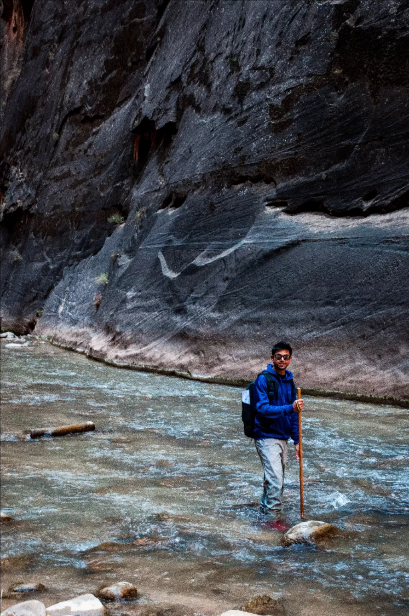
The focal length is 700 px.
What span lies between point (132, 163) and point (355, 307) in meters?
10.2

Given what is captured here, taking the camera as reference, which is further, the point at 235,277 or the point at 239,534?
the point at 235,277

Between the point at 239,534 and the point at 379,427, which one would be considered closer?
the point at 239,534

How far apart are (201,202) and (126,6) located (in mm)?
10027

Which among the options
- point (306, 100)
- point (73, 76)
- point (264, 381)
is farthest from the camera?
point (73, 76)

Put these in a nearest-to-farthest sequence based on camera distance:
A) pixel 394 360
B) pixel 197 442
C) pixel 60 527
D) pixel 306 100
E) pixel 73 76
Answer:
1. pixel 60 527
2. pixel 197 442
3. pixel 394 360
4. pixel 306 100
5. pixel 73 76

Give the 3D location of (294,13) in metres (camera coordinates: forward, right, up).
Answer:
(12.62, 1.63, 5.32)

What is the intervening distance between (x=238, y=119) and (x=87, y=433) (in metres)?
8.01

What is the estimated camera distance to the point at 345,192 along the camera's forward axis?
37.1 ft

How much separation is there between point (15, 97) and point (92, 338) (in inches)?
632

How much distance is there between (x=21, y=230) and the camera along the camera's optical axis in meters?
25.3

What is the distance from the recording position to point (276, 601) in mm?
3465

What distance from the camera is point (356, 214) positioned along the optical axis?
11117 millimetres

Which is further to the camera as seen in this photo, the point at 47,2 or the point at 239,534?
the point at 47,2

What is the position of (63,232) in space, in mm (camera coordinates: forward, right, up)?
(21766, -4384, 2358)

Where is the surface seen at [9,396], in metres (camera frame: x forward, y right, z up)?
(8.91, -2.49, -1.13)

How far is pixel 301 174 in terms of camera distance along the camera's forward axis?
12.0 metres

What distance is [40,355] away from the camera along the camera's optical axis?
584 inches

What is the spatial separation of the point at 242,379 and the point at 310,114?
4.67 m

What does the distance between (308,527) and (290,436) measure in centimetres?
85

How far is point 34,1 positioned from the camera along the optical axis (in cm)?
2841

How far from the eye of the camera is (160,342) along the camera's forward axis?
526 inches

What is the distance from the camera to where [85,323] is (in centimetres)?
1684
